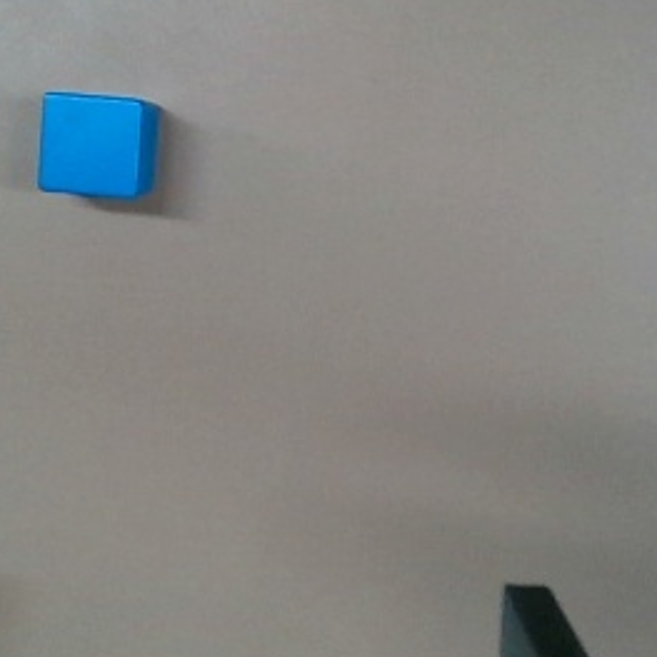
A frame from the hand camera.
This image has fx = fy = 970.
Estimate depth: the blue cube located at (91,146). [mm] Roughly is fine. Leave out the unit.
473

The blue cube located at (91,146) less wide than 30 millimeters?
no

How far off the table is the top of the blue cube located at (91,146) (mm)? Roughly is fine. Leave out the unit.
48

